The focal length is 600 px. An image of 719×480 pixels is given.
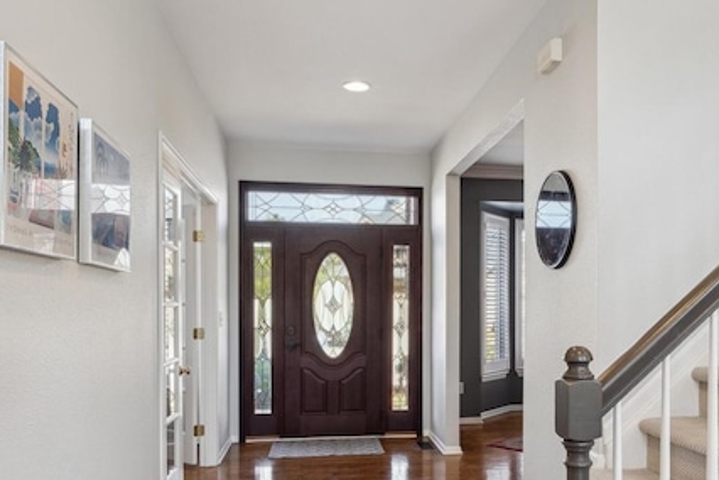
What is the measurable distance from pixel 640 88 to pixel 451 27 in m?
1.16

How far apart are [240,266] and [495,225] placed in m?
2.82

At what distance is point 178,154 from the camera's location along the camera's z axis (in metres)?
3.50

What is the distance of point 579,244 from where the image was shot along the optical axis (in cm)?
246

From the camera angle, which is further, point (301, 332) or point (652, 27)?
point (301, 332)

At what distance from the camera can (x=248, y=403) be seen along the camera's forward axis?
5.61 m

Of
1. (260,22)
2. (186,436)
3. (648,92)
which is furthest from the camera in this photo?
(186,436)

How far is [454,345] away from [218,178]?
241cm

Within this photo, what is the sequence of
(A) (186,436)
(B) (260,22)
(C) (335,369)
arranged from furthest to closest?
(C) (335,369) > (A) (186,436) > (B) (260,22)

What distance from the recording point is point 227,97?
14.4 feet

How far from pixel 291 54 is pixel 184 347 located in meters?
2.28

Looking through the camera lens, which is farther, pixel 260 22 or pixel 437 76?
pixel 437 76

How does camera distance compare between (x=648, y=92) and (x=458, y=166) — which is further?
(x=458, y=166)

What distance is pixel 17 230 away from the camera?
1.54 m

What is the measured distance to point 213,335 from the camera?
4.89 m

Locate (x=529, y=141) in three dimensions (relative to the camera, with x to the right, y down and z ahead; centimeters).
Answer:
(88, -51, 307)

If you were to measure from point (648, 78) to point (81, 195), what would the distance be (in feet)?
6.98

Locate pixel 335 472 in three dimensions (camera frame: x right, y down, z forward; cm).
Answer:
(-18, 174, 444)

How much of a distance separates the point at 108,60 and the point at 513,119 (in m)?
2.09

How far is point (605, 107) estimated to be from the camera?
234 centimetres

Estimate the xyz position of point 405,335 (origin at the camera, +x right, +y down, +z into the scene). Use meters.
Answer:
(0.46, 0.93, 5.75)

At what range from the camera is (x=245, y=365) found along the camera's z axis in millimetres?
5614

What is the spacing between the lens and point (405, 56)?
3579 millimetres
